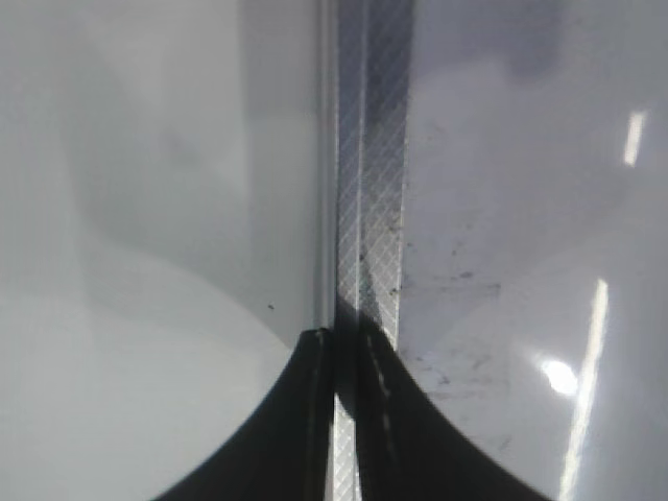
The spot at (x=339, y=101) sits 106 mm from the camera.
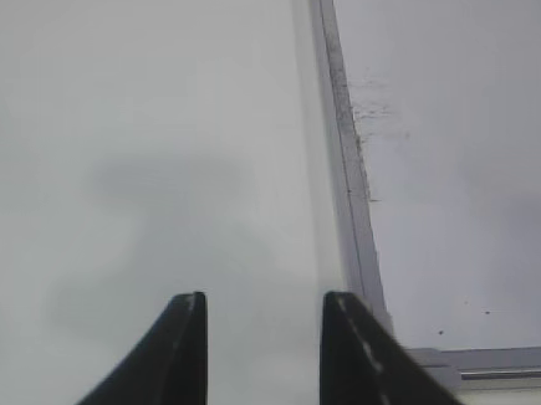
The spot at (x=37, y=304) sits 346 mm from the camera.
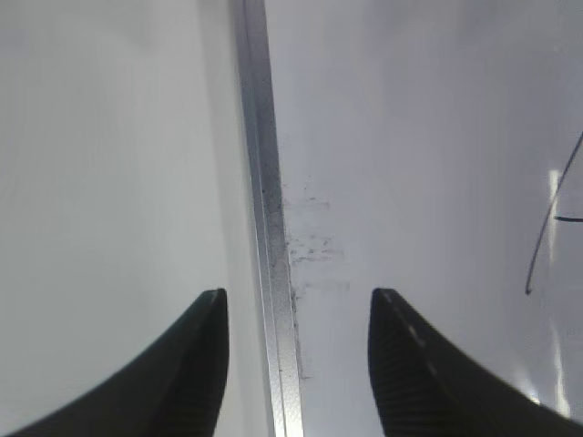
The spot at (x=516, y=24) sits 255 mm from the camera.
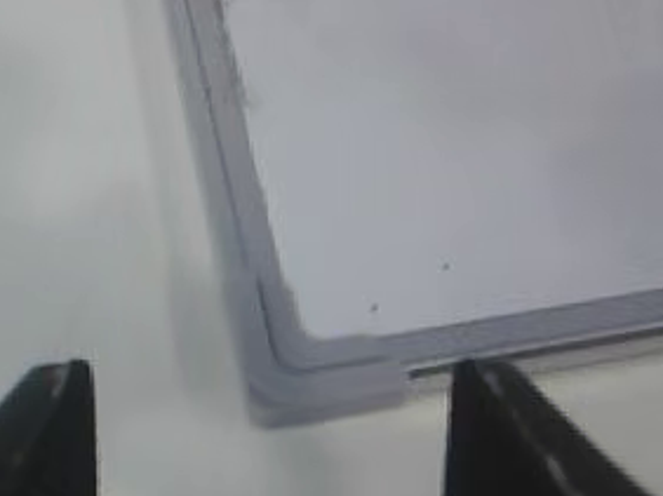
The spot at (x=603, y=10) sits 429 mm from the camera.
